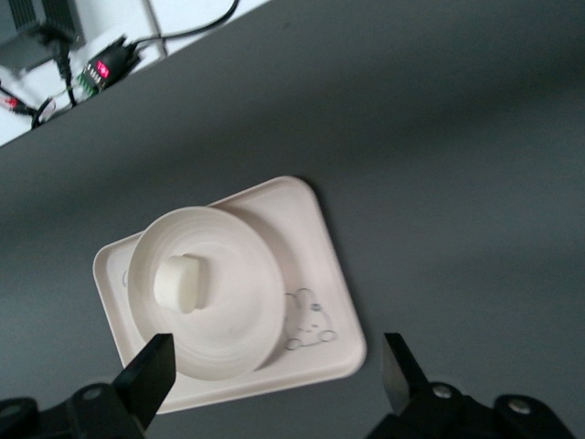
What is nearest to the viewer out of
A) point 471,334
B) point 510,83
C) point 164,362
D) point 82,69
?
point 164,362

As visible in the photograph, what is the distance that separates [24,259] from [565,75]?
666mm

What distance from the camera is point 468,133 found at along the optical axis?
33.4 cm

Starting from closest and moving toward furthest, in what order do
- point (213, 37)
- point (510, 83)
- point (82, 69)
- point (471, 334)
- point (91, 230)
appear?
point (510, 83) → point (471, 334) → point (213, 37) → point (91, 230) → point (82, 69)

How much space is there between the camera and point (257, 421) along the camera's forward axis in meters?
0.411

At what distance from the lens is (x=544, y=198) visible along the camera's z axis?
0.321 m

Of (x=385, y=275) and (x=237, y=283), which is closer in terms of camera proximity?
(x=385, y=275)

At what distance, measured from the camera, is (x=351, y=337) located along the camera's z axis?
1.223ft

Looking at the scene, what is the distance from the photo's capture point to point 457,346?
0.348 meters

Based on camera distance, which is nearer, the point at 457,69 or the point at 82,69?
the point at 457,69

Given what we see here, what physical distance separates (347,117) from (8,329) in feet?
1.811

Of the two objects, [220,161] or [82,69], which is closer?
[220,161]

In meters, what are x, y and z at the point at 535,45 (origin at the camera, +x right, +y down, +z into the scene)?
(0.216, -0.158, 0.316)

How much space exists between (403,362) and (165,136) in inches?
15.02

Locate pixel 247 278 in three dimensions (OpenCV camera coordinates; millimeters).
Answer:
(-54, 65, 400)

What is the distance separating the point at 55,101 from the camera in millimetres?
513

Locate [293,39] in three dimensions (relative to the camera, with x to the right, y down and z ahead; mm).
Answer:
(-1, -191, 372)

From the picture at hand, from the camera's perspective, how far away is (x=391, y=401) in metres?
0.135

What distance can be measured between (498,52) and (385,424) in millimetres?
355

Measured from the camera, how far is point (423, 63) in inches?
13.40

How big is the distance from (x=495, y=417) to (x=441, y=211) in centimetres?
27.0

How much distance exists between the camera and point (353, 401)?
379mm

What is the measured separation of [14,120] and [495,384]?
0.716 m
